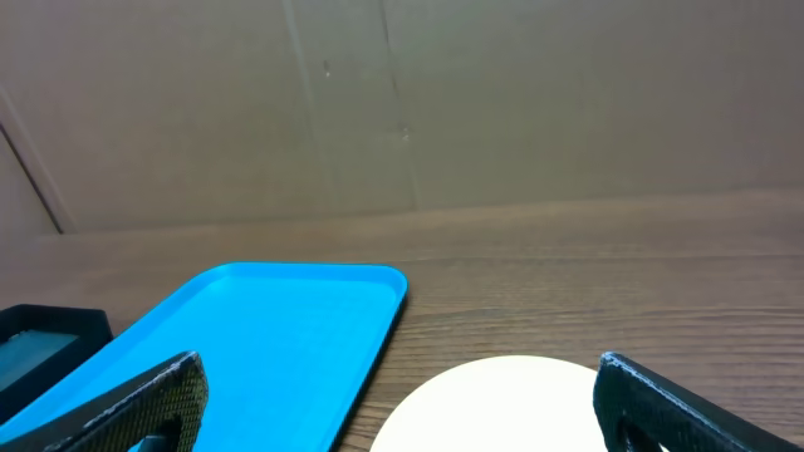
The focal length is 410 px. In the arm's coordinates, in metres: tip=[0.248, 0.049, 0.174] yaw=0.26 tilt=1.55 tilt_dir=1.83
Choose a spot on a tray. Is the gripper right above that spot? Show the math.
Tray: at (285, 324)
Going straight down, the gripper lands: below the image
Offset right in the image ≈ -0.154 m
Offset up in the image ≈ 0.269 m
Image right, in the arm's axes = (cos(yaw), sin(yaw)) = (cos(0.26), sin(0.26)) = (0.966, 0.257)
Image up, in the arm's axes = (-sin(yaw), cos(yaw)) = (-0.257, 0.966)
Move = offset right × image right + offset up × image up = -0.154 × (0.966, 0.257) + 0.269 × (-0.257, 0.966) = (-0.218, 0.220) m
Target = tip + move = (0.248, 0.049) + (-0.218, 0.220) = (0.030, 0.269) m
Distance to move = √((-0.218)² + 0.220²) = 0.310 m
Lined up (within 0.02 m)? 0.310 ≥ 0.02, so no
